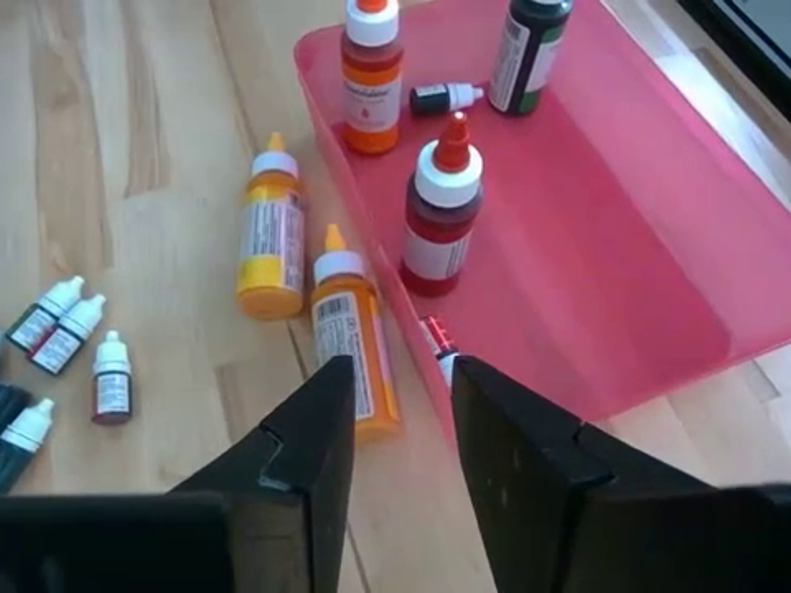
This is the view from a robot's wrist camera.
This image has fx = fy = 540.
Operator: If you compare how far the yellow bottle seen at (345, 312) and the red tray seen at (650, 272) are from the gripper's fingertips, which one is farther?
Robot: The red tray
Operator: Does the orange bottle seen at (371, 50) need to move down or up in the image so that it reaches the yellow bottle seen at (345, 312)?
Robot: Down
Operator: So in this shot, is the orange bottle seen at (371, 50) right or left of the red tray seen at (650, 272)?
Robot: Left
